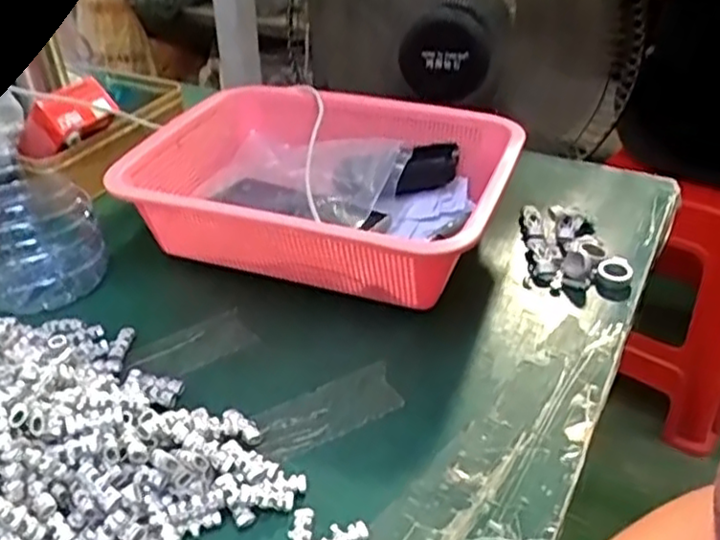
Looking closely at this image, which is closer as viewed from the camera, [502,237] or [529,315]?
[529,315]

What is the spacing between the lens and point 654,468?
127.7 centimetres

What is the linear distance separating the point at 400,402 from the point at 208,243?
0.652 ft

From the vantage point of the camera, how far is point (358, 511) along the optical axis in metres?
0.38

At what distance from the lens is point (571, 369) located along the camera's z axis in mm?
469

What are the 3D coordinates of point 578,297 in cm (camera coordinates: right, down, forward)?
(16.6, 2.1, 52.5)

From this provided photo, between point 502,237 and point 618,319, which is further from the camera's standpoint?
point 502,237

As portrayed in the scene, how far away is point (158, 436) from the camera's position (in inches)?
15.49

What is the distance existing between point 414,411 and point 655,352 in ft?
3.08

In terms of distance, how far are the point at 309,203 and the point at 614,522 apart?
3.070 feet

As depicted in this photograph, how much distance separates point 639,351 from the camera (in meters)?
1.24

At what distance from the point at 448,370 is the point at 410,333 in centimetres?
4.4

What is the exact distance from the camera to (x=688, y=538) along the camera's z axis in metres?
0.30

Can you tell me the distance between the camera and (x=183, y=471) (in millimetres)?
382

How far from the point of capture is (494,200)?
0.48 m

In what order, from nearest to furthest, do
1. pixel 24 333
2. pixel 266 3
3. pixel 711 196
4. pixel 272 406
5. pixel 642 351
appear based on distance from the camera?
pixel 272 406, pixel 24 333, pixel 711 196, pixel 642 351, pixel 266 3

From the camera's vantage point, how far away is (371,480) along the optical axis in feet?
1.32

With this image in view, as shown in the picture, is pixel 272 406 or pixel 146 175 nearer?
pixel 272 406

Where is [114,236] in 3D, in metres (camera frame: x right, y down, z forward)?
(-0.221, -0.031, 0.622)

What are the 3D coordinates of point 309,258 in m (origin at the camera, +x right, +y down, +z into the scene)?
(-0.037, -0.008, 0.503)

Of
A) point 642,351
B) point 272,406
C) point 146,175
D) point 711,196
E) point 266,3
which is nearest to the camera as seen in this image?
point 272,406

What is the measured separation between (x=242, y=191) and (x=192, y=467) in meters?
0.26

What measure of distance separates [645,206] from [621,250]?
6.8 cm
